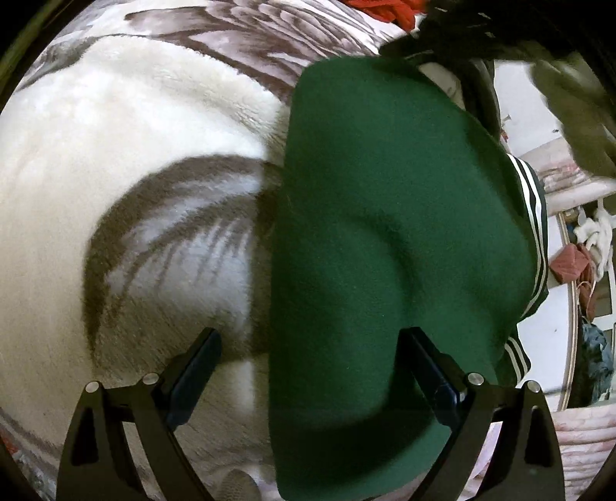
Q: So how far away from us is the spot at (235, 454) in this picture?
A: 10.5 cm
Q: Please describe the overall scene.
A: A cloth item with striped trim hangs or is held above a soft, plush blanket with a cream and brown pattern. Dark gripper parts are visible along the lower edge of the image, and various fabrics appear in the background on the right.
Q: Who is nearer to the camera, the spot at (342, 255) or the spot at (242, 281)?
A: The spot at (342, 255)
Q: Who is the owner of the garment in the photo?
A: The photo does not show who owns the garment, so this cannot be determined.
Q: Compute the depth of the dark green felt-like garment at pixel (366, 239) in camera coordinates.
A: 11.3 cm
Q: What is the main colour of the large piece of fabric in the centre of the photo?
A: Dark green.
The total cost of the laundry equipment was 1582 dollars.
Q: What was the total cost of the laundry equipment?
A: The total cost of the laundry equipment was 1582 dollars.
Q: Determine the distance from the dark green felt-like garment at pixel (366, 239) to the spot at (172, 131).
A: 14.1 cm
